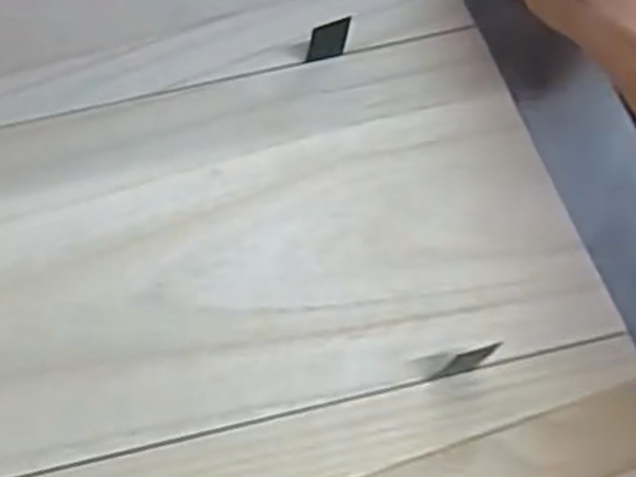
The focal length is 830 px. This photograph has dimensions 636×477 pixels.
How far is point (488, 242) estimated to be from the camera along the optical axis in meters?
0.40

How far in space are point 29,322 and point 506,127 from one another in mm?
233

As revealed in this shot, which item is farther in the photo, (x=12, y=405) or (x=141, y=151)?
(x=141, y=151)

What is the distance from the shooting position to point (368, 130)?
401mm

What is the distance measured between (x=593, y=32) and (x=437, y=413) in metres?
0.16

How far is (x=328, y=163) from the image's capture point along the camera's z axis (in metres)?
0.39

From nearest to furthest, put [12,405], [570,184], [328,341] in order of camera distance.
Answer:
[12,405] < [328,341] < [570,184]

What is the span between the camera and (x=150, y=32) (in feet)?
1.31

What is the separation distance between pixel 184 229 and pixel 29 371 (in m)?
0.09

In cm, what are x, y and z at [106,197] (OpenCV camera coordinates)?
(-9.4, -1.7, 36.1)

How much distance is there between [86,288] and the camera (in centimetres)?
34.8

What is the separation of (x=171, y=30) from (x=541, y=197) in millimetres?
186

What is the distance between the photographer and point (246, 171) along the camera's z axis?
383mm

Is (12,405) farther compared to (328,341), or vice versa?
(328,341)

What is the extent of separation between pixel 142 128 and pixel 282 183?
69mm

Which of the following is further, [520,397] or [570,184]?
[570,184]

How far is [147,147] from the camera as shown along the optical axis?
1.230ft

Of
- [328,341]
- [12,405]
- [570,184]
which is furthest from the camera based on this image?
[570,184]

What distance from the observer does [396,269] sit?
38.4cm

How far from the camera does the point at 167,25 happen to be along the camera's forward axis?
401 millimetres

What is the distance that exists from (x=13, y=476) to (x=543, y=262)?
9.48 inches

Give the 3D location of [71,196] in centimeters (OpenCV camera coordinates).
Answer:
(-10.9, -1.8, 35.6)

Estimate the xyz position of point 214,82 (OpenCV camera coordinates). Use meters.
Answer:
(-0.050, -0.075, 0.395)
